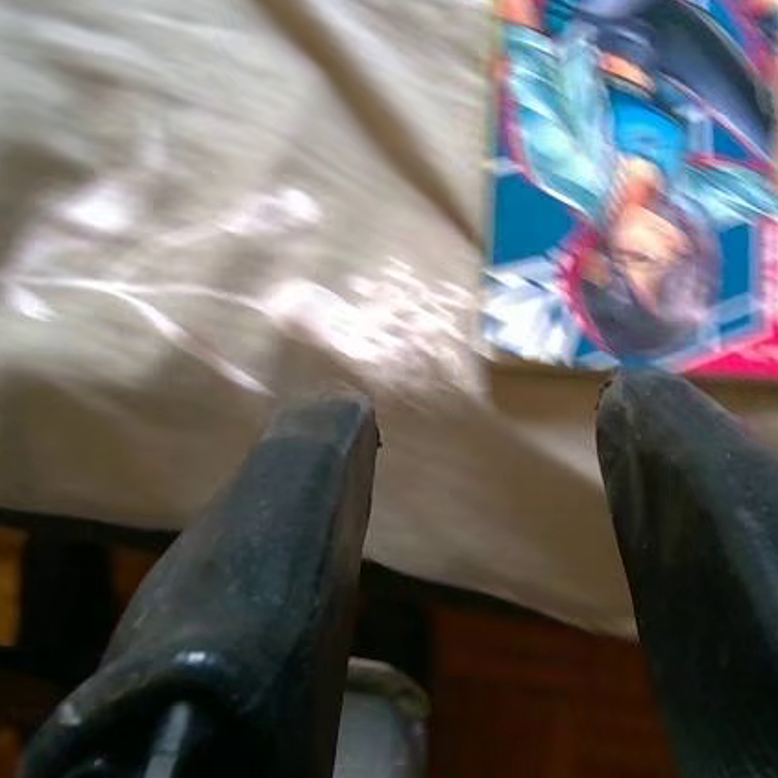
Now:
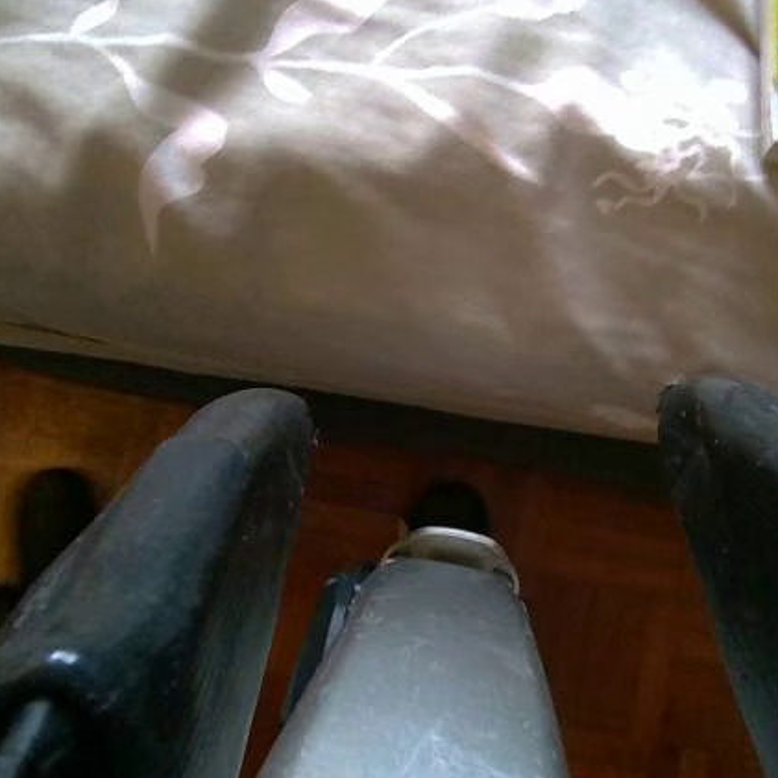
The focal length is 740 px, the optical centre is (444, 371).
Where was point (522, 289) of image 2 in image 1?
hidden
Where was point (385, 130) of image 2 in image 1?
[117, 347]
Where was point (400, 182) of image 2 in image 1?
[135, 395]
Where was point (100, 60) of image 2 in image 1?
out of view
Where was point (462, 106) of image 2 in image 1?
[189, 324]
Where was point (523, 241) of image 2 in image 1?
hidden
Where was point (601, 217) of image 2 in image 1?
hidden
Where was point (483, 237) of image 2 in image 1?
[234, 436]
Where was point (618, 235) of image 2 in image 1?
hidden
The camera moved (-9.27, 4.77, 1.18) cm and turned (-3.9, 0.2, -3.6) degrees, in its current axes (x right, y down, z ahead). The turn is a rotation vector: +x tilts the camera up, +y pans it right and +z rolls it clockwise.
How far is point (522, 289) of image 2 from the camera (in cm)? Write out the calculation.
In image 1: hidden, so can't triangulate
Estimated depth: about 27.0 cm
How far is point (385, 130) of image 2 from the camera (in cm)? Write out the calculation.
In image 1: (117, 347)
Lens distortion: small
Corrected for the turn = (117, 347) rotated by (3.9, -0.2, 3.6) degrees = (116, 276)
Parallax in x = 116 - 385 = -269 px
Pixels from centre = 116 - 444 = -328 px
Depth = (focal length * move right - pixels from centre * move ahead) / parallax = (740 * (-9.27) - (-328) * 1.18) / (-269) = (-6859.8 - (-387.04)) / (-269) = -6472.76 / (-269) = 24.1 cm
